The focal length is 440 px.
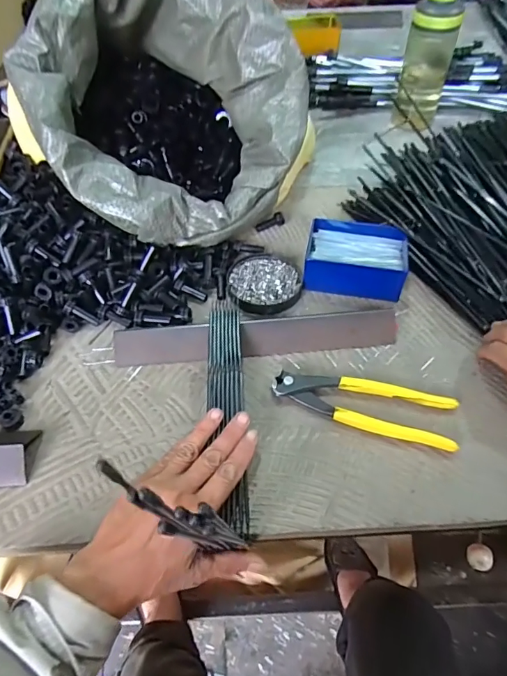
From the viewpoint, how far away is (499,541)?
3.427 ft

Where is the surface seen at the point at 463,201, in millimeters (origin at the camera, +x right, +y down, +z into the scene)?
(233, -152, 490)

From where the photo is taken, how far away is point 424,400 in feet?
1.318

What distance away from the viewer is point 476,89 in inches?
31.13

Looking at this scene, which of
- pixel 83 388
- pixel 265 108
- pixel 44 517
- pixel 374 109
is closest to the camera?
pixel 44 517

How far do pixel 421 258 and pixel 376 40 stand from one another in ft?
2.297

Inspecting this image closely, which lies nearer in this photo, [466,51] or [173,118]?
[173,118]

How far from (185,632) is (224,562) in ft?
1.593

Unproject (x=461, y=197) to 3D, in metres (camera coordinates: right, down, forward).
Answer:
(0.232, -0.156, 0.492)

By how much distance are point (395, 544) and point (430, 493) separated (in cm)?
78.8

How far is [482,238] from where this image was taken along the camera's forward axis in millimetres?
468

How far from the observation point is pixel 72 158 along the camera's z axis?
17.89 inches

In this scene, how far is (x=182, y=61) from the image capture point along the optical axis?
1.825ft

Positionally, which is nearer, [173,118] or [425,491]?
[425,491]

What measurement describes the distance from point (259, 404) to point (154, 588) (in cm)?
17.1

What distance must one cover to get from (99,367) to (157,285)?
0.108 metres

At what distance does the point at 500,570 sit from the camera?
1030 mm

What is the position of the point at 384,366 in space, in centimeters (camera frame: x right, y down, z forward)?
(13.1, 2.8, 43.9)

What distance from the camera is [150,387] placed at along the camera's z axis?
427mm

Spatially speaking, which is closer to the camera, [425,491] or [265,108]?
[425,491]

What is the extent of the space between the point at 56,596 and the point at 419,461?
287 mm

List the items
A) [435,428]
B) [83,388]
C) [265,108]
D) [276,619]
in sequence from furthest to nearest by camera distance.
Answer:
[276,619]
[265,108]
[83,388]
[435,428]

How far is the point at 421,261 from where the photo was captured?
1.690ft
